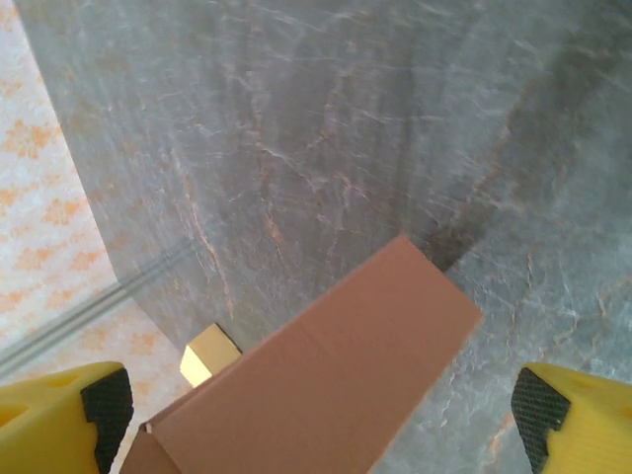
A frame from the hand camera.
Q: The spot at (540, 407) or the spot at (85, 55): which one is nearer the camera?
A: Should be the spot at (540, 407).
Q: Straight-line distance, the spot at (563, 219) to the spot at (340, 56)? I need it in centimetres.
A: I get 9.9 centimeters.
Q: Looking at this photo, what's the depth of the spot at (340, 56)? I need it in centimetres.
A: Its depth is about 15.0 centimeters.
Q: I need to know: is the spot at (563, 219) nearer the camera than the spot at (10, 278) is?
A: yes
